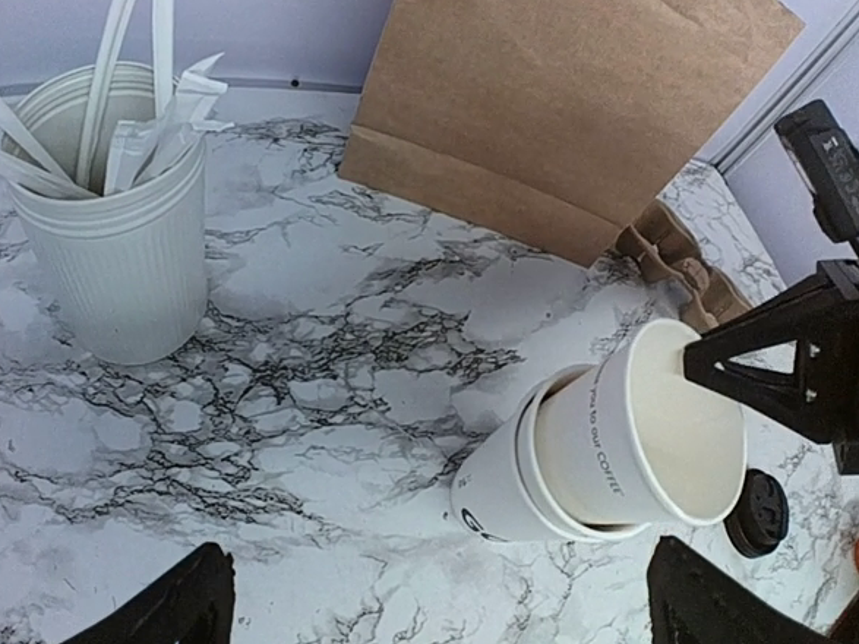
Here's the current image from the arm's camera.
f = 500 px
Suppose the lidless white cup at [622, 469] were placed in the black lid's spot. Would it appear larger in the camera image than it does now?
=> No
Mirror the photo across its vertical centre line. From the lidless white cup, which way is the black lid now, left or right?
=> Left
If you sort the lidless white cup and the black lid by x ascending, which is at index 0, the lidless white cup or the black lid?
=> The lidless white cup
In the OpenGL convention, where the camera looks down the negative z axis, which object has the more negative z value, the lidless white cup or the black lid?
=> The black lid
